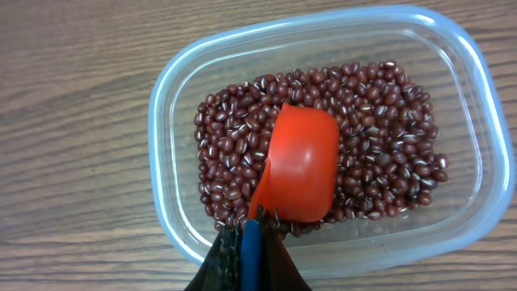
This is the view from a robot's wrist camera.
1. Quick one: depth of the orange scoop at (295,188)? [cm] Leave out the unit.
11.9
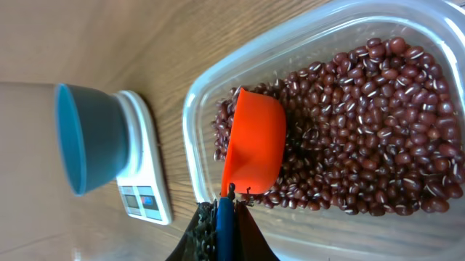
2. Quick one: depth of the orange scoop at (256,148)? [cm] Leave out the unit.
12.1
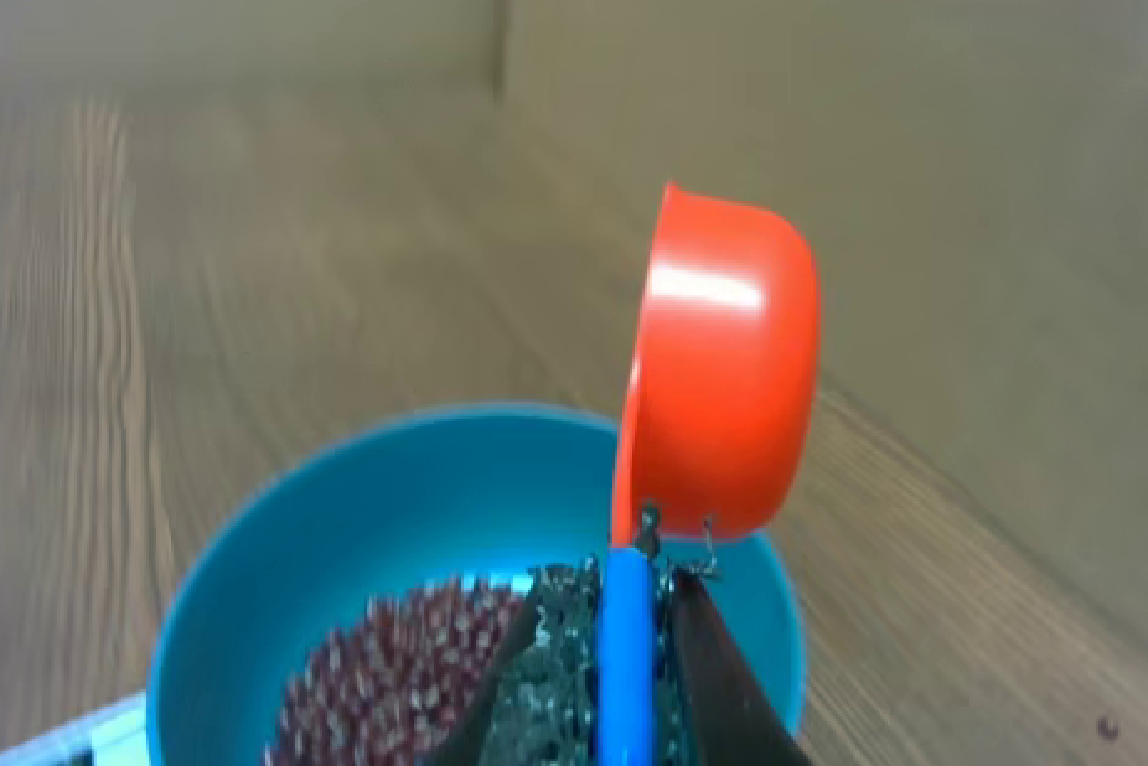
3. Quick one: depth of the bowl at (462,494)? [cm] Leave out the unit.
29.1
